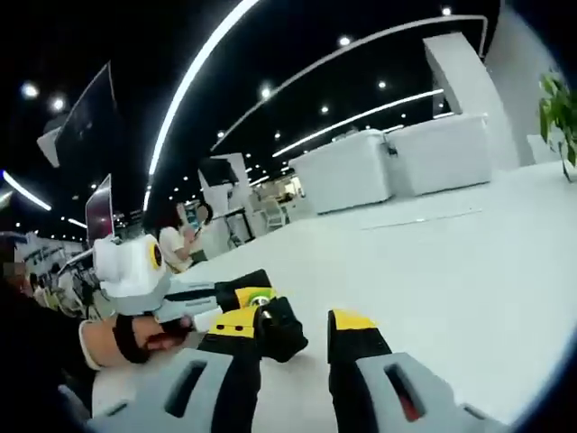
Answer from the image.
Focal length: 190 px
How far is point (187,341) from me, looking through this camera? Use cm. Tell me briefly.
Measured from the camera, point (187,341) is 16.1cm away.

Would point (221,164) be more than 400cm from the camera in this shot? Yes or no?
No

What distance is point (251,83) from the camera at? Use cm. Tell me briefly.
Looking through the camera, point (251,83) is about 255.3cm away.

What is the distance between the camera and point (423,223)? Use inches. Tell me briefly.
Point (423,223) has a depth from the camera of 12.7in.

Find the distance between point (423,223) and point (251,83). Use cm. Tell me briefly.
Measured in 3D, the distance from point (423,223) to point (251,83) is 333.4cm.

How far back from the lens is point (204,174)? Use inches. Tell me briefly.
Measured from the camera, point (204,174) is 66.5in away.

